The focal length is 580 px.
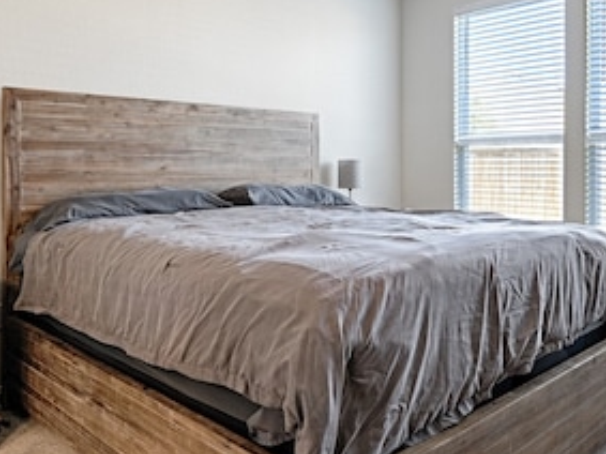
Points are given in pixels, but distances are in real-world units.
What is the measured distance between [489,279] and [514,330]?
0.20 meters

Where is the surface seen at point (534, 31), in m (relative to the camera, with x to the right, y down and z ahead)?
(1.72, -1.45, 4.12)

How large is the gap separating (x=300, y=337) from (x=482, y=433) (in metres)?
0.68

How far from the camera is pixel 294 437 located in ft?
4.44

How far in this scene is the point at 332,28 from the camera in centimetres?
447

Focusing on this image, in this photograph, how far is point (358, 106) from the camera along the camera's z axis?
4737mm

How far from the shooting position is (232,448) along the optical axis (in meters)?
1.53

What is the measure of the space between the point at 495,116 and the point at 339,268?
343cm

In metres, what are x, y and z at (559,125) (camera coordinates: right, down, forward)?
(1.86, -0.74, 4.03)

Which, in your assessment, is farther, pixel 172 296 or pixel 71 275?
pixel 71 275

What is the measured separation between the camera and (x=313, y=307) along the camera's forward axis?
52.4 inches

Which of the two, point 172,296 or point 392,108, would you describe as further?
point 392,108

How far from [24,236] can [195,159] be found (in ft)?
3.62

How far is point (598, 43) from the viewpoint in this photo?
376cm

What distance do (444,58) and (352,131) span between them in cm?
99

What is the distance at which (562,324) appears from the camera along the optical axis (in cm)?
194

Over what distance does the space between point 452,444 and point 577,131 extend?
10.1 ft

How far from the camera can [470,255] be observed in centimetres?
168

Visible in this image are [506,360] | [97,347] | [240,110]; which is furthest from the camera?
[240,110]

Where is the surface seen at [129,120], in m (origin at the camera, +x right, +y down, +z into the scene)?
(-0.95, -0.60, 3.31)

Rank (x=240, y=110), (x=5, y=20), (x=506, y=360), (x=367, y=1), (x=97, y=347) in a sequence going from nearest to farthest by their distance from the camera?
(x=506, y=360) → (x=97, y=347) → (x=5, y=20) → (x=240, y=110) → (x=367, y=1)

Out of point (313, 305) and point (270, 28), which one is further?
point (270, 28)

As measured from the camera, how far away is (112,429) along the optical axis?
2086 millimetres
